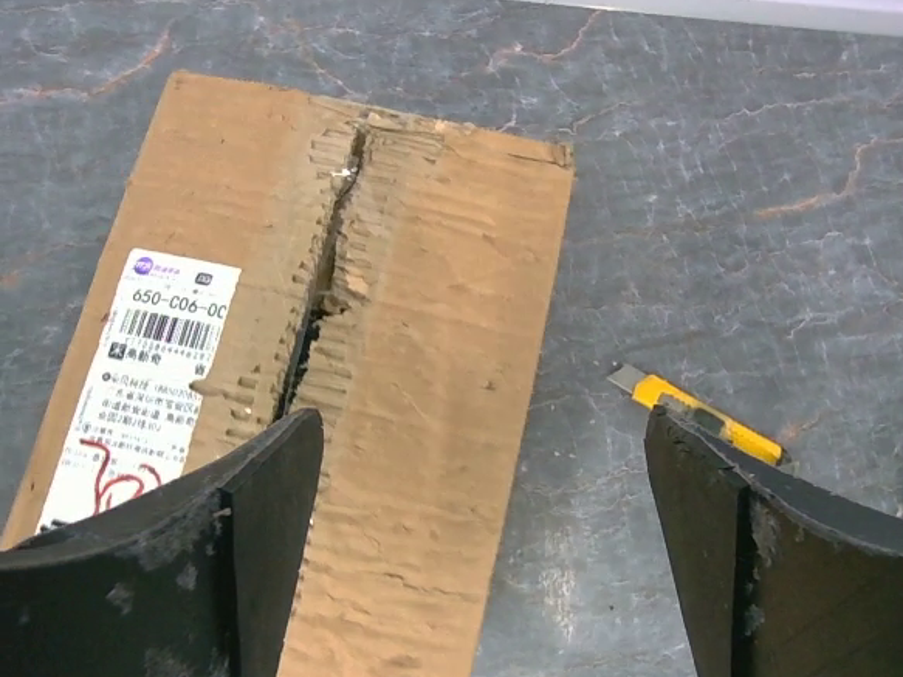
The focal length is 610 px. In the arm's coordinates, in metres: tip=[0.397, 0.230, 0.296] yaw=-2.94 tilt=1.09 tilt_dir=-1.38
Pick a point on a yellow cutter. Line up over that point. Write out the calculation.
Yellow cutter: pixel (648, 389)
Spot straight below the gripper: (479, 445)
Error right in the picture ≈ 0.121 m
Error up in the picture ≈ 0.048 m
Picture right, in the arm's axes = (cos(yaw), sin(yaw)) = (cos(-2.94), sin(-2.94)) = (-0.980, -0.200)
Picture up, in the arm's axes = (-sin(yaw), cos(yaw)) = (0.200, -0.980)
Move = error right * picture right + error up * picture up = 0.121 * (-0.980, -0.200) + 0.048 * (0.200, -0.980) = (-0.109, -0.071) m
Goal = tip + move = (0.397, 0.230) + (-0.109, -0.071) = (0.288, 0.159) m
Distance to move = sqrt((-0.109)^2 + (-0.071)^2) = 0.130 m
Lined up already (within 0.02 m)? 0.130 >= 0.02, so no
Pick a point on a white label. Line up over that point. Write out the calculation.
White label: pixel (135, 415)
Spot straight below the gripper: (479, 445)
Error right in the picture ≈ -0.135 m
Error up in the picture ≈ 0.011 m
Picture right, in the arm's axes = (cos(yaw), sin(yaw)) = (cos(-2.94), sin(-2.94)) = (-0.980, -0.200)
Picture up, in the arm's axes = (-sin(yaw), cos(yaw)) = (0.200, -0.980)
Move = error right * picture right + error up * picture up = -0.135 * (-0.980, -0.200) + 0.011 * (0.200, -0.980) = (0.135, 0.016) m
Goal = tip + move = (0.397, 0.230) + (0.135, 0.016) = (0.532, 0.246) m
Distance to move = sqrt(0.135^2 + 0.016^2) = 0.136 m
Lined up already (within 0.02 m)? 0.136 >= 0.02, so no
